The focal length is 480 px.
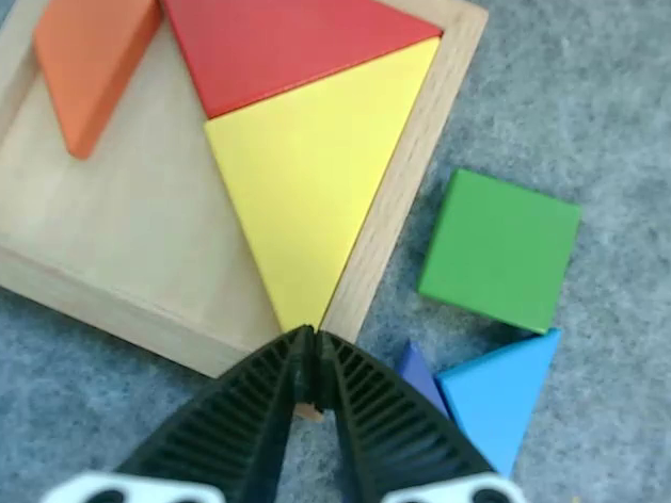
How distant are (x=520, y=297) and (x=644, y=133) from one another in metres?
0.07

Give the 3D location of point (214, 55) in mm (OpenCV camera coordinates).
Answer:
(-32, -52, 130)

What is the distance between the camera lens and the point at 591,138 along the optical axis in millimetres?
140

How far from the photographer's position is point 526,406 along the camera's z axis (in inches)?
4.85

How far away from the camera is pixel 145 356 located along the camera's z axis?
0.13m

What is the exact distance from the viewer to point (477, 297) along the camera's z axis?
12.4cm

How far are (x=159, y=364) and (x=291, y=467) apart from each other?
45 millimetres

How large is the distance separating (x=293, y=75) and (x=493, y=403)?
0.331ft

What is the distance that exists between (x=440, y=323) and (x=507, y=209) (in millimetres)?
36

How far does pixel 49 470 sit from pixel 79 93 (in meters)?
0.10

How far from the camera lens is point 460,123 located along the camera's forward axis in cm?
14.0

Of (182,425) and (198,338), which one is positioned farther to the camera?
(198,338)

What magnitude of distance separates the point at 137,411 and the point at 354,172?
8.7 centimetres

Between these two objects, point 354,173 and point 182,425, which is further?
point 354,173

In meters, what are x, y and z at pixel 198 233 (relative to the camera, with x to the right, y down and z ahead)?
(-0.038, -0.005, 0.134)

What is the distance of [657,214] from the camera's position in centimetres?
13.8

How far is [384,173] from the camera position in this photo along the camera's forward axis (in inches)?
5.06

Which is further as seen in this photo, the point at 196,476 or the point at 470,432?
the point at 470,432

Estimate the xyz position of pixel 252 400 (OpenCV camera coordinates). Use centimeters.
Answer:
(-1.6, 2.9, 9.5)

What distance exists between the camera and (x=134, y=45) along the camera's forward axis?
134mm

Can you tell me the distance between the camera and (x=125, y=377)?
0.13 m
